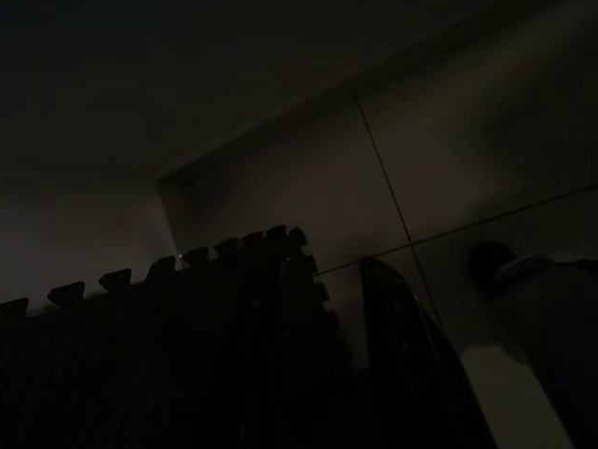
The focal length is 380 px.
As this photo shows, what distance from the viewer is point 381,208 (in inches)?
26.61

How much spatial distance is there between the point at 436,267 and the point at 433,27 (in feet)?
1.212

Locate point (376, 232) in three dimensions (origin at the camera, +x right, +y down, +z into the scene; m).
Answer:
(0.139, 0.013, 0.681)

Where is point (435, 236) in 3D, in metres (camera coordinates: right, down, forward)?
(0.232, 0.021, 0.639)

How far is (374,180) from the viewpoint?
0.677 metres

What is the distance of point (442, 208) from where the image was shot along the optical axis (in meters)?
0.633

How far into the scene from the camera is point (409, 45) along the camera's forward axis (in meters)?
0.548

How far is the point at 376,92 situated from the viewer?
663mm

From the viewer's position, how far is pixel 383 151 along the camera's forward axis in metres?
0.668

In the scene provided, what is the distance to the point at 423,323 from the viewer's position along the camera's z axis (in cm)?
7.6

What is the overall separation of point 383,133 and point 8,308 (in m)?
0.579

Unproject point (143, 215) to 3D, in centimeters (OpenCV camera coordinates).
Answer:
(-29.2, -1.6, 70.7)

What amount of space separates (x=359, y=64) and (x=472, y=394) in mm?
568

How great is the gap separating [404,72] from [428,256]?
0.313 m

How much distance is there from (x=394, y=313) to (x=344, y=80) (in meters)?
0.568

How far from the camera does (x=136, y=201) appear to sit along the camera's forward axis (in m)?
0.706

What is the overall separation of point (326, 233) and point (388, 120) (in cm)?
23.3

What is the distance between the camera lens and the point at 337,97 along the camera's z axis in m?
0.642
